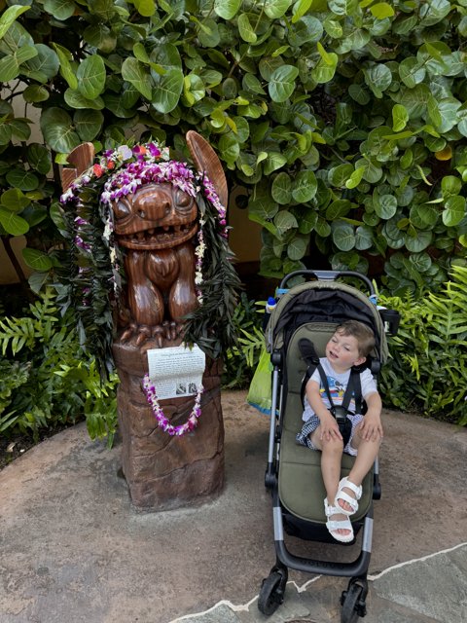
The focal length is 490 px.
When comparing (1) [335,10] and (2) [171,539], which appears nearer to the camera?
(2) [171,539]

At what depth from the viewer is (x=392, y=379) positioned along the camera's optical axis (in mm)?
3803

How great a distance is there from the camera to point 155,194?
7.17 feet

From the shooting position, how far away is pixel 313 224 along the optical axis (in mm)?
3809

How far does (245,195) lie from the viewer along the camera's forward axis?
4.52 m

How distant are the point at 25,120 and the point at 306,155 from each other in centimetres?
194

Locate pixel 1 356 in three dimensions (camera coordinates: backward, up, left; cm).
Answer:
(-353, -33, 168)

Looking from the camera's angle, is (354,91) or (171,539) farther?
(354,91)

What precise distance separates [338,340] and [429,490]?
4.20 ft

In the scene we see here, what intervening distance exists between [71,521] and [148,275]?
4.65 feet

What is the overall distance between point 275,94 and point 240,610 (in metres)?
2.97

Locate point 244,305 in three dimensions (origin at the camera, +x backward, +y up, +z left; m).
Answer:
(-4.21, 0.05, -0.10)

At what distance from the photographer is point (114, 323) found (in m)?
2.47

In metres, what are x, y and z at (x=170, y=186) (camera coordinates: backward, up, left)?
(-2.26, 0.58, 0.29)

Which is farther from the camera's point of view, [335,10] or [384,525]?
[335,10]

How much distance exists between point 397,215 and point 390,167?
0.38 meters

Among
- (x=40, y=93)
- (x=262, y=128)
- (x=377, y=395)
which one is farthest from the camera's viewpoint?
(x=262, y=128)

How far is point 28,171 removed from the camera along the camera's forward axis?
10.5ft

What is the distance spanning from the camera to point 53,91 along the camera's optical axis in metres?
3.08

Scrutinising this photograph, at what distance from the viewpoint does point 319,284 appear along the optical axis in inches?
106

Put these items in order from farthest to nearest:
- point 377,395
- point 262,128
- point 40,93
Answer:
point 262,128 → point 40,93 → point 377,395

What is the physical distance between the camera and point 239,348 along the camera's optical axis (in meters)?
2.76

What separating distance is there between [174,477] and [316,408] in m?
0.92
